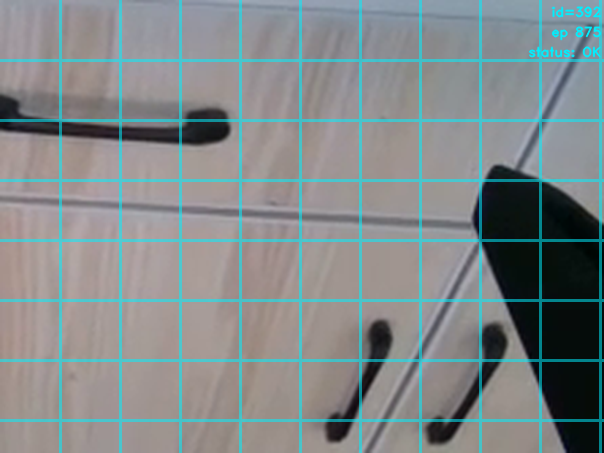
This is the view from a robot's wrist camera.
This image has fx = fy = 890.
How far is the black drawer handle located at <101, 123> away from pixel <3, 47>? Around 65 mm.
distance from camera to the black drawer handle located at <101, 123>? About 444 mm.
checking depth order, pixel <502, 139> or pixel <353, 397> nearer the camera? Pixel <502, 139>, it seems.
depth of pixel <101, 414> It's 623 mm away.
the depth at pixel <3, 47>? 402 mm or so.
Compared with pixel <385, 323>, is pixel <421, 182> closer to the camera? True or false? True.
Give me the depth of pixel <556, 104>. 481 mm from the camera.
